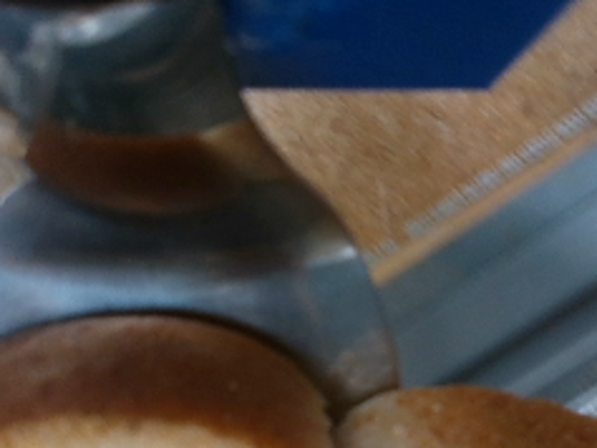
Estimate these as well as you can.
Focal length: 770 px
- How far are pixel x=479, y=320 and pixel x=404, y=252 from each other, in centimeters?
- about 2.0 cm
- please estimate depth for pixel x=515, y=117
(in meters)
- about 0.215 m
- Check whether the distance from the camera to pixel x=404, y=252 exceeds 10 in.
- no
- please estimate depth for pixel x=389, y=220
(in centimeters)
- about 21.8 cm
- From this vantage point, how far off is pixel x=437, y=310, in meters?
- about 0.153 m
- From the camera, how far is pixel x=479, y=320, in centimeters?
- about 15.3 cm
